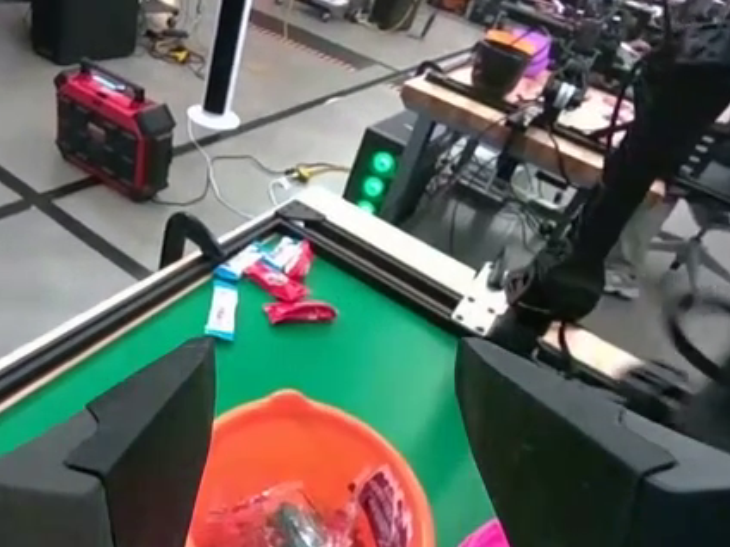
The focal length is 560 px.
**Question:** Operator question: is the orange bucket located at (286, 439) to the gripper's left in this view? Yes or no?
**Answer:** yes

**Question:** What vertical offset, in the gripper frame, lies between the orange bucket located at (286, 439) and the gripper's approach axis? I need it in cm. Use signs: + is down.
**Answer:** 20.6

**Question:** If the gripper moves 20 centimeters in the direction it points, is it still short of the orange bucket located at (286, 439), or not? Yes or no?
**Answer:** yes

